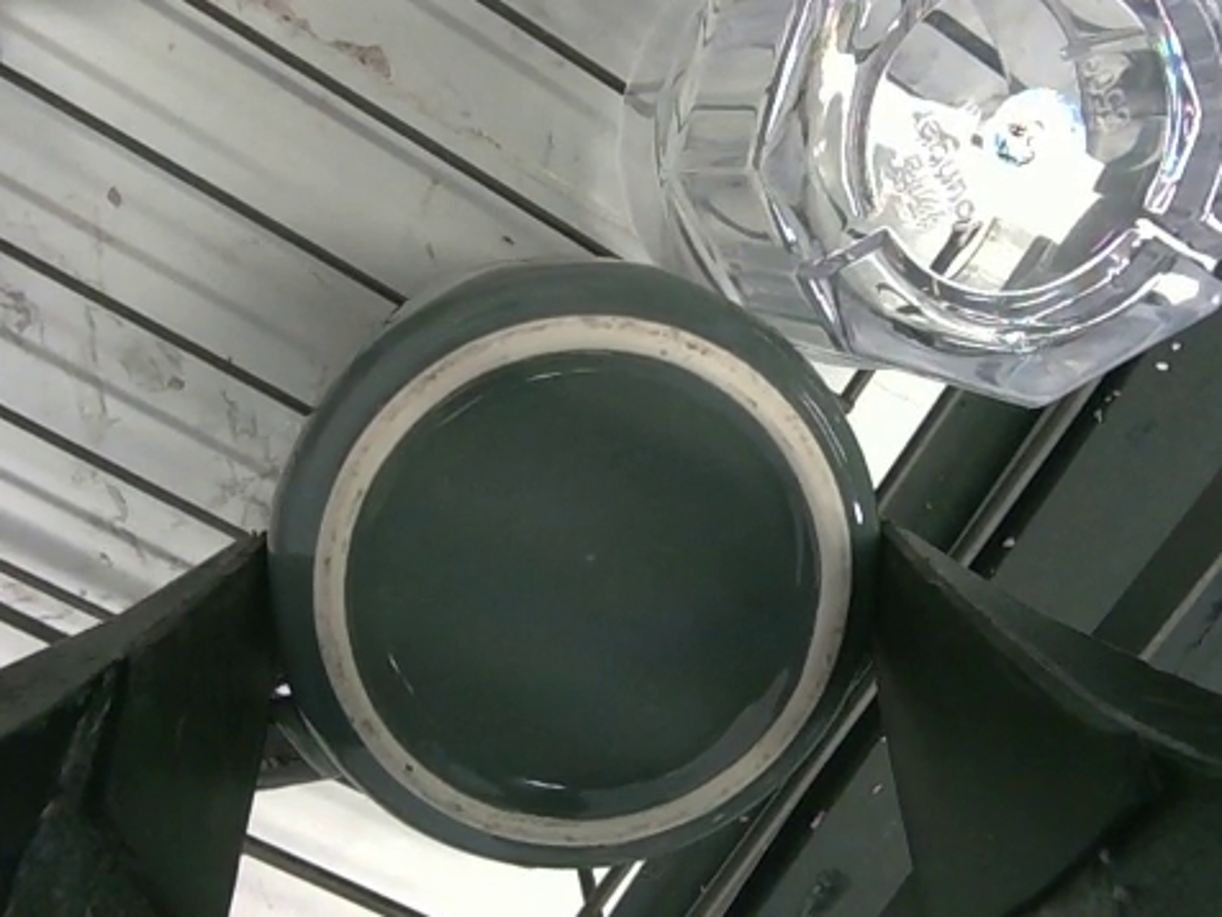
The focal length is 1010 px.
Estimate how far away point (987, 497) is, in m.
0.255
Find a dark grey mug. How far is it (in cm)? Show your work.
Location: (573, 532)
Endpoints: (573, 265), (573, 864)
Size in pixels = 864 - 265 = 599 px
Actual size ≈ 7.7 cm
Depth = focal length × actual size / size in pixels = 1010 × 7.7 / 599 = 13.0 cm
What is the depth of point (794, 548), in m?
0.128
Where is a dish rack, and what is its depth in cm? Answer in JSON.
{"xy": [317, 50], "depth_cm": 21.4}
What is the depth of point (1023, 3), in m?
0.117
